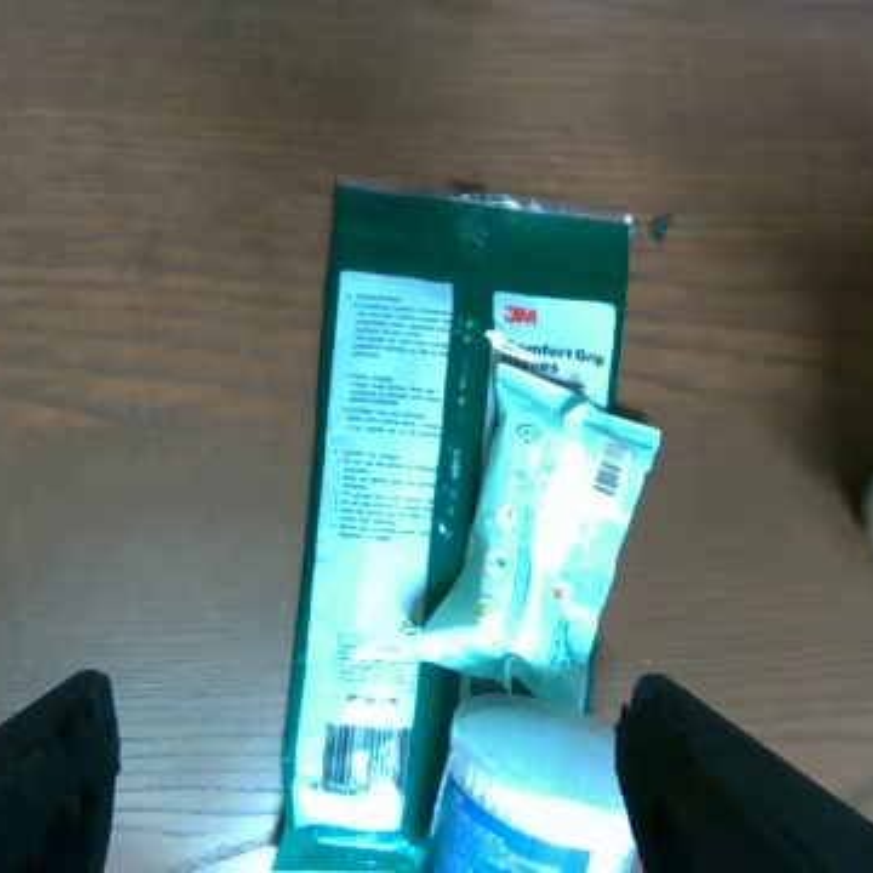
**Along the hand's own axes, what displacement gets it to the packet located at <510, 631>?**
2.4 inches to the right, 5.5 inches down, 7.3 inches forward

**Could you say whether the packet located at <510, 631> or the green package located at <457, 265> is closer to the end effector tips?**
the packet

